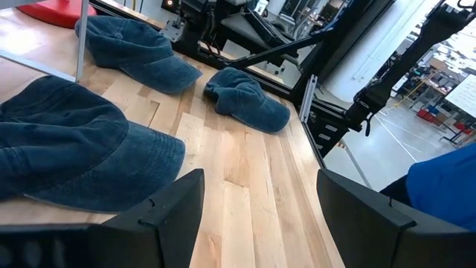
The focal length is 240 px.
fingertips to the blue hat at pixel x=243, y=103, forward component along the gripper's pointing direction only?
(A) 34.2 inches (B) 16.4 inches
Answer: (B) 16.4 inches
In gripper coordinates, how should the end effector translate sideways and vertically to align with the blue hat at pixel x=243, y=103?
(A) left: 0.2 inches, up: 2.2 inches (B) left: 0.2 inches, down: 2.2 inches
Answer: (B) left: 0.2 inches, down: 2.2 inches
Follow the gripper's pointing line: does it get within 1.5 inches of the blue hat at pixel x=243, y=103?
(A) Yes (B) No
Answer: (B) No
